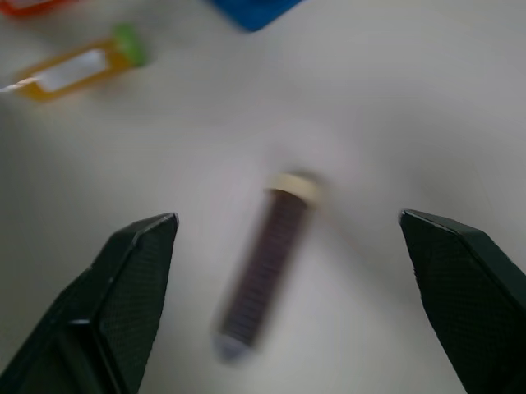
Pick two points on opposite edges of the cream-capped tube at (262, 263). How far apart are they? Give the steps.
Physical span ≈ 11.2 cm
Edges: (222, 356), (301, 176)
Span in the image = √((301 − 222)² + (356 − 176)²) = 197 px
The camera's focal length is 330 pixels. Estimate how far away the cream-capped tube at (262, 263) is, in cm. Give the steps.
Depth = focal length × physical span / span in the image = 330 × 11.2 / 197 = 18.8 cm
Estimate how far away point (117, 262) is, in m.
0.065
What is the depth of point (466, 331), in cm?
6.9
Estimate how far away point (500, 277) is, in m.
0.061
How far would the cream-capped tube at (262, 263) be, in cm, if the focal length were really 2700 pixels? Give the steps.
Depth = focal length × physical span / span in the image = 2700 × 11.2 / 197 = 153.5 cm
